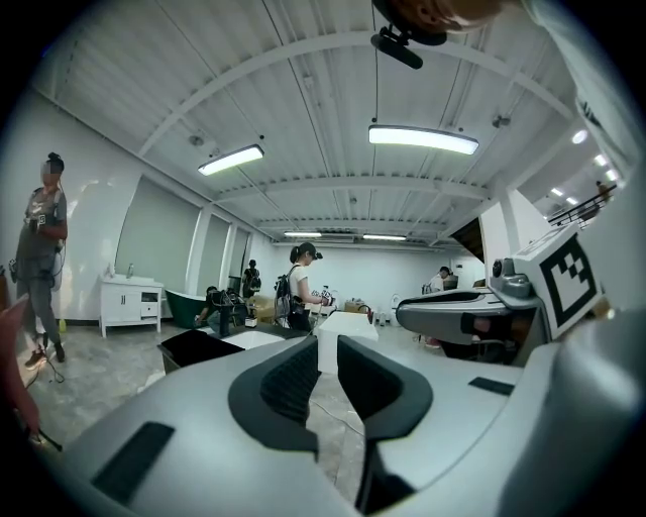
Need depth of pixel (213,243) from the camera. [m]
3.29
Tell me which of pixel (189,247) and pixel (434,175) sits nearer to the lens.
pixel (434,175)
If you measured straight from pixel (445,383) to pixel (213,243) with a ruler, what would you get, in m?
4.35
What's the z-distance of pixel (304,198) from the camera, in m?
3.09
So which is further, pixel (220,176) or pixel (205,282)?
pixel (205,282)
